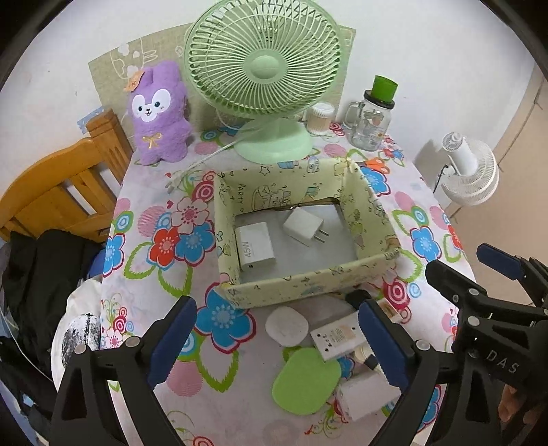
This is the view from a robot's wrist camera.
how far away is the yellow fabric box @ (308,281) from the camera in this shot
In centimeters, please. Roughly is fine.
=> That's 19 centimeters.
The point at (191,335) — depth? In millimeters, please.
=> Roughly 243 millimeters from the viewpoint.
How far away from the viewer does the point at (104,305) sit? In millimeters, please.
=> 245 millimeters or so.
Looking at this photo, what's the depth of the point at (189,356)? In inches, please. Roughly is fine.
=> It's 9 inches away.
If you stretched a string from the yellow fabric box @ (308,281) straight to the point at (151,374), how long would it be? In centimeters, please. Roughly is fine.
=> It comes to 16 centimeters.
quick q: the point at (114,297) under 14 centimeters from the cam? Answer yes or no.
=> no
